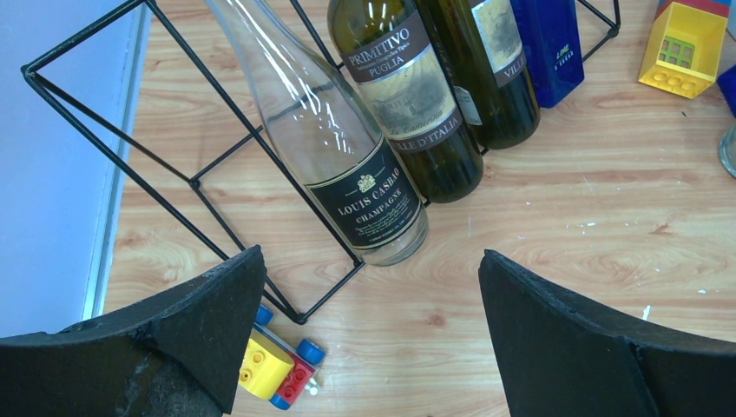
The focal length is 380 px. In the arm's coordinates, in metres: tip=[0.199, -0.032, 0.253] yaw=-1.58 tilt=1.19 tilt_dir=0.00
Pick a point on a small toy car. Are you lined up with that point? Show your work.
Small toy car: pixel (279, 368)
Where the gripper would land if lowered vertically: (379, 299)
Offset right in the image ≈ -0.077 m
Offset up in the image ≈ -0.060 m
Image right, in the arm's axes = (cos(yaw), sin(yaw)) = (cos(-1.58), sin(-1.58)) = (-0.009, -1.000)
Image up, in the arm's axes = (-sin(yaw), cos(yaw)) = (1.000, -0.009)
Move = offset right × image right + offset up × image up = -0.077 × (-0.009, -1.000) + (-0.060) × (1.000, -0.009) = (-0.059, 0.078) m
Goal = tip + move = (0.199, -0.032) + (-0.059, 0.078) = (0.140, 0.046) m
Distance to move = √((-0.059)² + 0.078²) = 0.098 m
Lined up (within 0.02 m)? 0.098 ≥ 0.02, so no
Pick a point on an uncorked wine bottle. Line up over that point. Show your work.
Uncorked wine bottle: pixel (476, 39)
Where the gripper would land if lowered vertically: (379, 299)
Offset right in the image ≈ 0.083 m
Offset up in the image ≈ 0.205 m
Image right, in the arm's axes = (cos(yaw), sin(yaw)) = (cos(-1.58), sin(-1.58)) = (-0.009, -1.000)
Image up, in the arm's axes = (-sin(yaw), cos(yaw)) = (1.000, -0.009)
Move = offset right × image right + offset up × image up = 0.083 × (-0.009, -1.000) + 0.205 × (1.000, -0.009) = (0.204, -0.085) m
Goal = tip + move = (0.199, -0.032) + (0.204, -0.085) = (0.403, -0.117) m
Distance to move = √(0.204² + (-0.085)²) = 0.221 m
Lined up before moving (within 0.02 m)? 0.221 ≥ 0.02, so no
